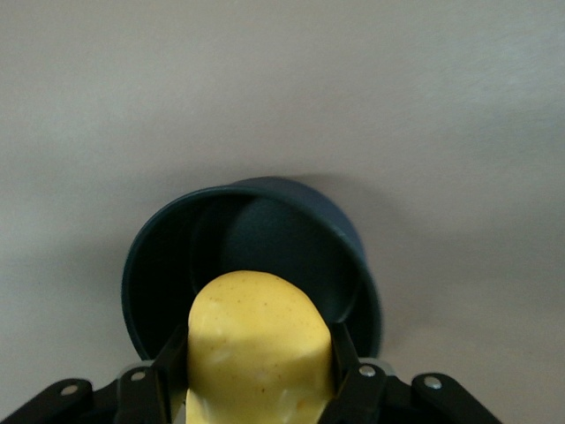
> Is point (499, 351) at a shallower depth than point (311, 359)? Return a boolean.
False
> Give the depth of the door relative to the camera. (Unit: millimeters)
Not in this picture.
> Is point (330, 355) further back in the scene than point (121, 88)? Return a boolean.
False
